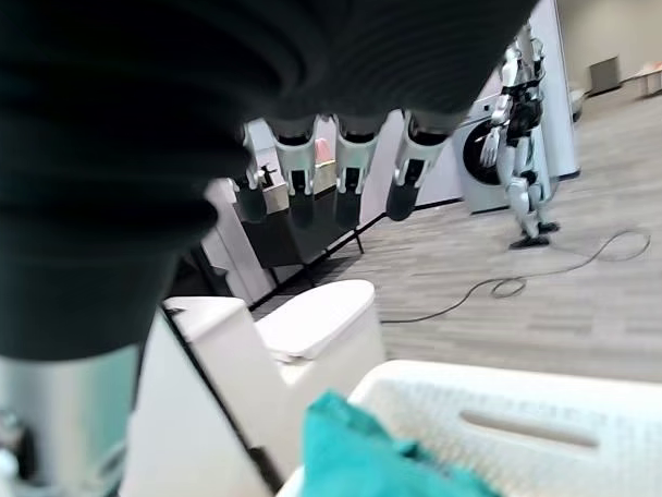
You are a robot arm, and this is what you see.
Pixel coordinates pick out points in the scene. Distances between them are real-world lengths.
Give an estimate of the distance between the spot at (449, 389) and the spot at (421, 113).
Roughly 33.2 centimeters in a straight line.
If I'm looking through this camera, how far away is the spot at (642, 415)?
27.4 centimeters.
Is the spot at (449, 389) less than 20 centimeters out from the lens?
No.
